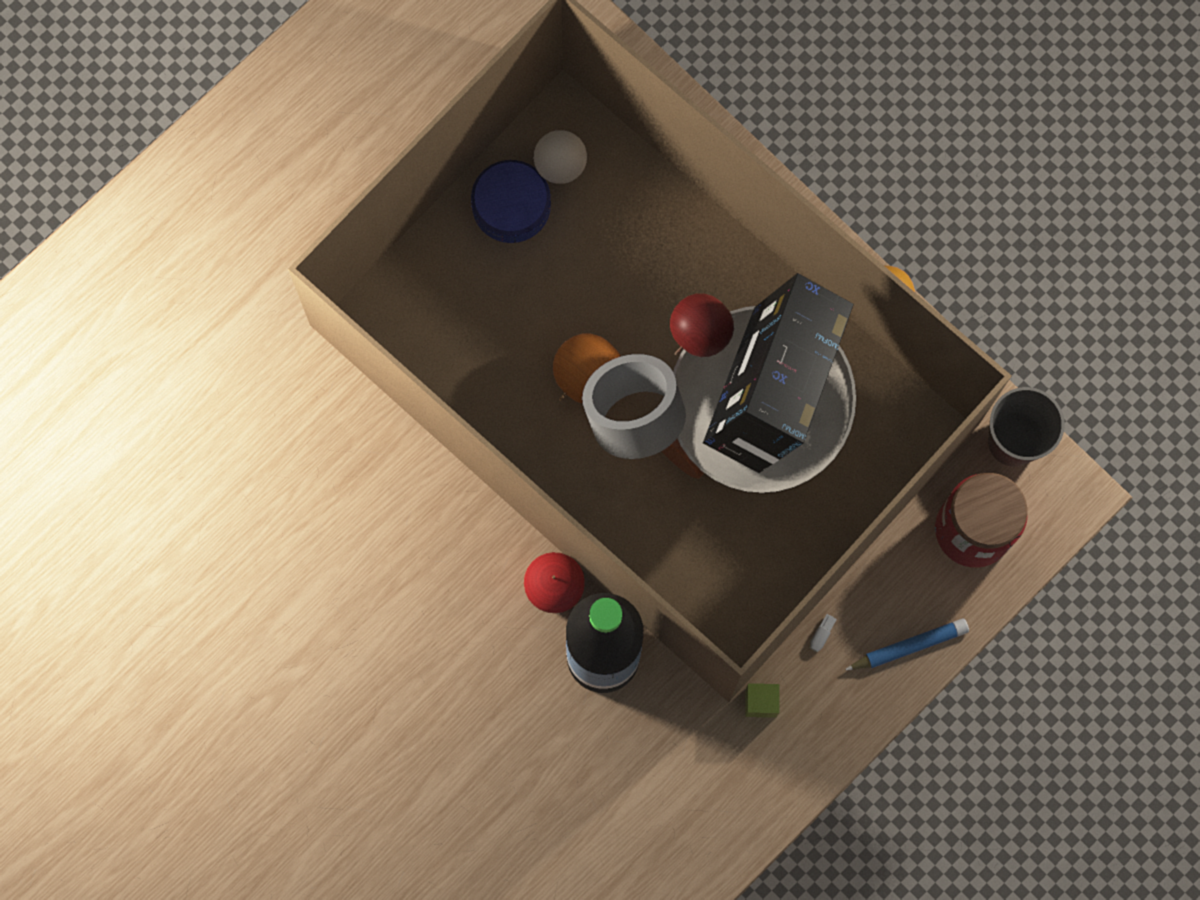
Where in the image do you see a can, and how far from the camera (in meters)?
(510,201), 2.821 meters

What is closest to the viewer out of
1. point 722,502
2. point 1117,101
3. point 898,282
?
point 898,282

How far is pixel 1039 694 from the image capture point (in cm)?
342.2

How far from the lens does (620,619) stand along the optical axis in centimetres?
246.2

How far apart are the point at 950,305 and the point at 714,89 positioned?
0.43 meters

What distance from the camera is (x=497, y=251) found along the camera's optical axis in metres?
2.85

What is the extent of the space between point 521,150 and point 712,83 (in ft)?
2.57

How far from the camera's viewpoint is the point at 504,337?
282.5 cm

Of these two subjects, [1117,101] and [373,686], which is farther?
[1117,101]

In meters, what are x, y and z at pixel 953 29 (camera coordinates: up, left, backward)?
(0.574, -0.483, -3.613)

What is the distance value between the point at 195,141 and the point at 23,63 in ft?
2.69

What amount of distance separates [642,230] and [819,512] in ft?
1.18

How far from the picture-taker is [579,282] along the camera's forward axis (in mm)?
2839

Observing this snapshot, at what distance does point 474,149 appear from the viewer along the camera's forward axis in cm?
283.3

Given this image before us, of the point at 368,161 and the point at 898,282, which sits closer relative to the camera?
the point at 898,282

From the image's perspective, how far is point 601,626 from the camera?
2.46m

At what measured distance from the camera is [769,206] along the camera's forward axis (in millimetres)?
2726

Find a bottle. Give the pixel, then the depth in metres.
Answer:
[604,642], 2.525 metres

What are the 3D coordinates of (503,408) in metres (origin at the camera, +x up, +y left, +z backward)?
(0.044, 0.102, -2.809)
